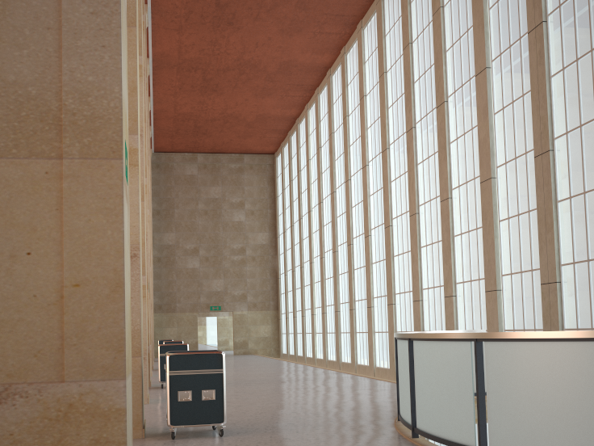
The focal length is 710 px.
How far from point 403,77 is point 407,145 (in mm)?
3178

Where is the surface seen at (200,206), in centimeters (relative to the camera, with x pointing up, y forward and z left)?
(138, 6128, 824)

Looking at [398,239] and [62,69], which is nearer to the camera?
[62,69]

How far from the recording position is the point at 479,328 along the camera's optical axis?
76.7 ft

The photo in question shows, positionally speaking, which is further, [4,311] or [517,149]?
[517,149]

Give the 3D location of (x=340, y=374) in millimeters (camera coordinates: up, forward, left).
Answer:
(-6351, 29598, -1850)

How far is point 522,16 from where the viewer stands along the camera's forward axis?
21.1m

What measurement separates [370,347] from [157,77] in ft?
69.3

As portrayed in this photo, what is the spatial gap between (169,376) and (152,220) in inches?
1926

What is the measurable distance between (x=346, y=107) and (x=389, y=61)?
6901 mm

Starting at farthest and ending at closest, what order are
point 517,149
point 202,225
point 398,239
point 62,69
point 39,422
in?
point 202,225, point 398,239, point 517,149, point 62,69, point 39,422

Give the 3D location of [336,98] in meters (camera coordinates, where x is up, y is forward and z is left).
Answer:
(7.13, 42.18, -2.31)

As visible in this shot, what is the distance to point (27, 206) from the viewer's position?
660 cm

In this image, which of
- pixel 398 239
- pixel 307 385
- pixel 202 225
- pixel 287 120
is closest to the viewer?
pixel 307 385

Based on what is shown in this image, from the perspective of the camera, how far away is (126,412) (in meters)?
6.45

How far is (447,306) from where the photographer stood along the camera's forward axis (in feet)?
84.1

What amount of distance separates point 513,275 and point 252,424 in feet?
34.5

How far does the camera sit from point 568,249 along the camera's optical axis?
60.6 feet

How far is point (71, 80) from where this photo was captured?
269 inches

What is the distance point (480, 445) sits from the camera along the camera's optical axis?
934 centimetres

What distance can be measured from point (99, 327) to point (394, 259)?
85.4ft

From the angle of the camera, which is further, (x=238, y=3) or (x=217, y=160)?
(x=217, y=160)

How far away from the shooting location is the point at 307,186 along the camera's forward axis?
1942 inches
